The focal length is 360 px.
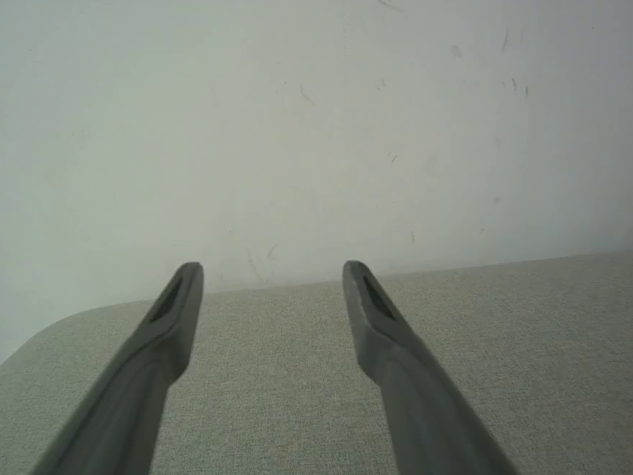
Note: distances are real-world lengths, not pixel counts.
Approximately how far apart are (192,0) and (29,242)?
0.47 meters

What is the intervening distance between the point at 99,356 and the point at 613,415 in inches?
17.37

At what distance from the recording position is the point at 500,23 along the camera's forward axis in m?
0.45

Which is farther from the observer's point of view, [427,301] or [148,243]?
[148,243]

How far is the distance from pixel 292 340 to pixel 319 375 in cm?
5.9

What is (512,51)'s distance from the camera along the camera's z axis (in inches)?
18.17

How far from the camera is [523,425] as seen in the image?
0.796 ft

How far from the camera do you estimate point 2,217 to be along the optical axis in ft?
1.73

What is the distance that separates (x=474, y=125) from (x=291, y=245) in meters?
0.32

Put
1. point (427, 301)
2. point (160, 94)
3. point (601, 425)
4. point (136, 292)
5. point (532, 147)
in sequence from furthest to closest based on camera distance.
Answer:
1. point (136, 292)
2. point (532, 147)
3. point (160, 94)
4. point (427, 301)
5. point (601, 425)

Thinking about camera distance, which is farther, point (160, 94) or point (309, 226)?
point (309, 226)

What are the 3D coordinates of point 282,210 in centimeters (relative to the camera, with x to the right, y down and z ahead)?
(-5.4, -4.2, 55.0)

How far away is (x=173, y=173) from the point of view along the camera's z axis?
20.20 inches

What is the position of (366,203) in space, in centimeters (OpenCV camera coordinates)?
(7.6, -5.2, 55.2)

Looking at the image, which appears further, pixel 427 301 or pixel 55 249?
pixel 55 249

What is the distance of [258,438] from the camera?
25.8 cm

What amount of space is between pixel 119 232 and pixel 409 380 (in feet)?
1.94

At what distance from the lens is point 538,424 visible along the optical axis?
0.24 meters

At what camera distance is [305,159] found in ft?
1.69

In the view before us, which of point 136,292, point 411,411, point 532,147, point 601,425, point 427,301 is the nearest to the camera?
point 411,411

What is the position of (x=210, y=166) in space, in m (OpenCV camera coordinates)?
(-0.156, -0.104, 0.511)

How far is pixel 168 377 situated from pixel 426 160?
506 millimetres

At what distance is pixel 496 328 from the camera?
1.082ft
